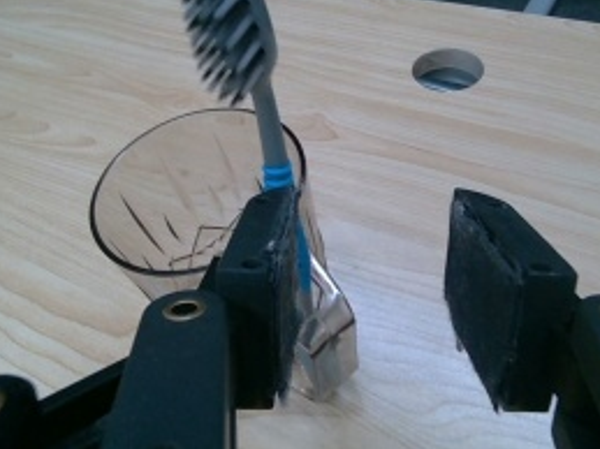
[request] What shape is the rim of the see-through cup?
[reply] The rim is round.
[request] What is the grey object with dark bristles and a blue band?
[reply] A toothbrush
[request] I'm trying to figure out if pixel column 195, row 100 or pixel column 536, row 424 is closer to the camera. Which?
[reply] pixel column 536, row 424
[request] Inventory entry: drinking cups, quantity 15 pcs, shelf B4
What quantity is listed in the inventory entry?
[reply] 15 pcs
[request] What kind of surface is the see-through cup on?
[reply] A light wood-grain tabletop
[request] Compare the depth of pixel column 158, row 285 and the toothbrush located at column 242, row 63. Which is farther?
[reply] pixel column 158, row 285
